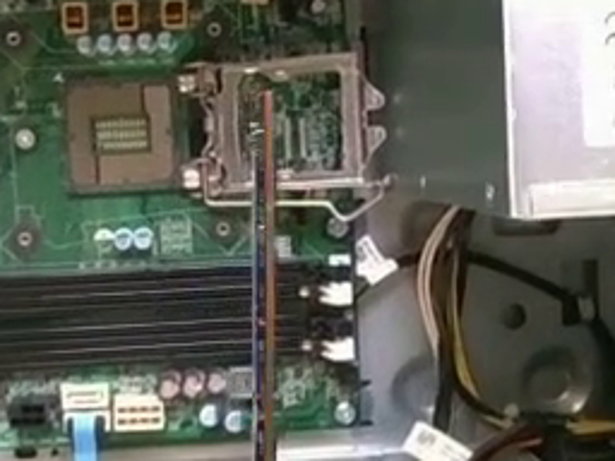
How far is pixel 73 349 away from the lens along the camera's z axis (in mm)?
350

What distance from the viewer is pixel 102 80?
13.60 inches

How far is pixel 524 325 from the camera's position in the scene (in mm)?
390

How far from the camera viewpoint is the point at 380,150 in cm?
34.2

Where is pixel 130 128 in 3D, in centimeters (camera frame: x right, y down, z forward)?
(-6.6, -3.8, 35.0)

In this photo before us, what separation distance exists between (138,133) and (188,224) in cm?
3.9

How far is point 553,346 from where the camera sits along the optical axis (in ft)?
1.290

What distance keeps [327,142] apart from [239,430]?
114mm

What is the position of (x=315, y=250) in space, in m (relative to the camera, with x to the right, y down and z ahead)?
(0.002, 0.008, 0.364)

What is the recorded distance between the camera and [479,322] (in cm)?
38.6

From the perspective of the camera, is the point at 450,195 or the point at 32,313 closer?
the point at 450,195

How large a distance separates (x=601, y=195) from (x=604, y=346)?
180mm

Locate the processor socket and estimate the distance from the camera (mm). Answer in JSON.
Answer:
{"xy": [123, 135], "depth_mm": 350}

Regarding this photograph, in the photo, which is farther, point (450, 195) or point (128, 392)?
point (128, 392)

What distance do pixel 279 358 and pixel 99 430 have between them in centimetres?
7.3

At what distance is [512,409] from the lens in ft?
1.181

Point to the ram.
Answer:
(260, 248)

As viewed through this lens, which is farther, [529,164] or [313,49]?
[313,49]

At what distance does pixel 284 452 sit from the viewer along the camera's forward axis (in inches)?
14.87
